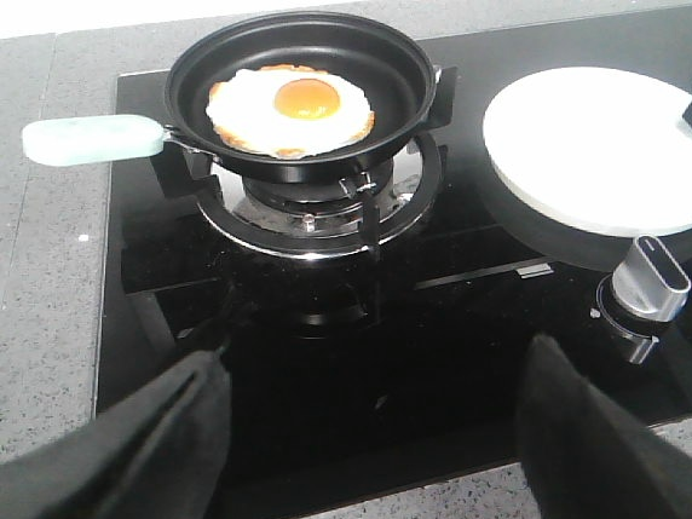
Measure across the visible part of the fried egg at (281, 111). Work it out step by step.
True size ≈ 9.7 cm
Opposite edges: (212, 120), (368, 102)
Size in the image = sqrt((368 - 212)^2 + (120 - 102)^2) = 157 px
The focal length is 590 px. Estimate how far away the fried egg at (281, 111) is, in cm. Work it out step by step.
Depth = focal length * true size / size in the image = 590 * 9.7 / 157 = 36.5 cm
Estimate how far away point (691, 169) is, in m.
0.429
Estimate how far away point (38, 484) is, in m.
0.067
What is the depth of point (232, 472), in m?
0.291
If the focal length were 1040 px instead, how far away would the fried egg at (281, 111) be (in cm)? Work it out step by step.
Depth = focal length * true size / size in the image = 1040 * 9.7 / 157 = 64.3 cm
